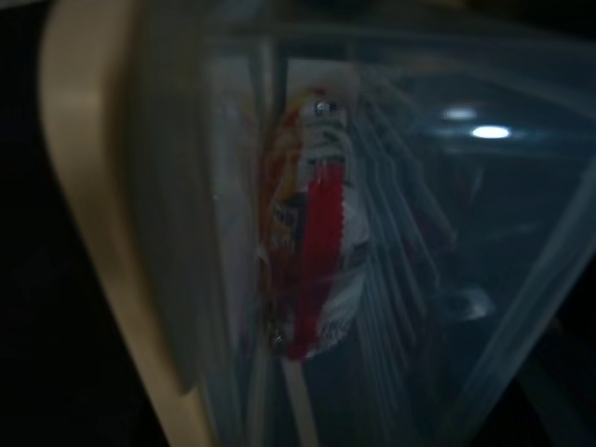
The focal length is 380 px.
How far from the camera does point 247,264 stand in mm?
170

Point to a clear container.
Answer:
(372, 242)

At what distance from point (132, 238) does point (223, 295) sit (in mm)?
73

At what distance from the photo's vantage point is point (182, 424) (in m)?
0.089

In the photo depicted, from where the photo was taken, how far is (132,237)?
9.0cm

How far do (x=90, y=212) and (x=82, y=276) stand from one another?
0.400 feet

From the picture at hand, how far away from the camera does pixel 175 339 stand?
12.9 centimetres

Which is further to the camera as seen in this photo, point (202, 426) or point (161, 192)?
point (161, 192)

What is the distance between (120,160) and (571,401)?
0.422 feet

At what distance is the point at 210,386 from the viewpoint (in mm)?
143

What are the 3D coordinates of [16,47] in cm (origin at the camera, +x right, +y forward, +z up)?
(-11.1, 14.6, 6.8)

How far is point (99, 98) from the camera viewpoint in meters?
0.096

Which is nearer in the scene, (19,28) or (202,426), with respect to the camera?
(202,426)

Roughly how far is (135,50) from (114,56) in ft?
0.144

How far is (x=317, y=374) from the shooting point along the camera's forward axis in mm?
167

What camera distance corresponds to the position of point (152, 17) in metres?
0.159

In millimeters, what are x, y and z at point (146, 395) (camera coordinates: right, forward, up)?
(-36, 87, -41)
